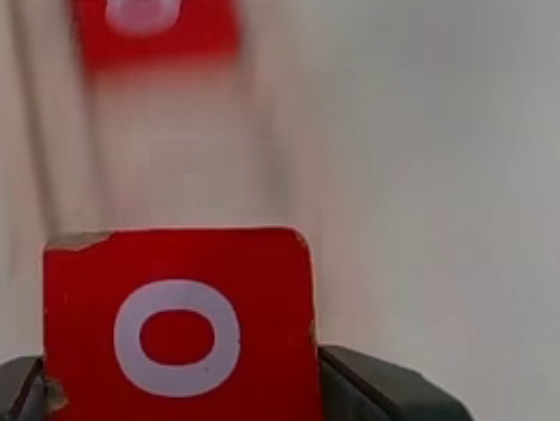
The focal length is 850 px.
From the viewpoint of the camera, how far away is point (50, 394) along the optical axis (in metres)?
0.093

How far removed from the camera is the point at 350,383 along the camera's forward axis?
89 millimetres

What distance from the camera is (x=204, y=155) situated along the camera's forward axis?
0.165 m

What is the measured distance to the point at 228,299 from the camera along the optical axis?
3.91 inches

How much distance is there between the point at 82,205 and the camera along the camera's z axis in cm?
15.5

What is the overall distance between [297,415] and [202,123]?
3.29 inches

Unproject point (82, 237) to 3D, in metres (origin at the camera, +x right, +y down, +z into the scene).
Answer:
(-0.024, 0.003, 0.101)

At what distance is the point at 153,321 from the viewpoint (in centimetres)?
9.7

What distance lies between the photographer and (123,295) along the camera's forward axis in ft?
0.321

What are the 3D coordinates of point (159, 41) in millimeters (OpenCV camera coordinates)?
(-25, -34, 173)

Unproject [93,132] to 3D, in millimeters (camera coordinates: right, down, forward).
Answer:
(-36, -15, 162)

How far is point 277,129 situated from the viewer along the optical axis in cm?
17.1

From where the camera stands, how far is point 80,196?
156mm
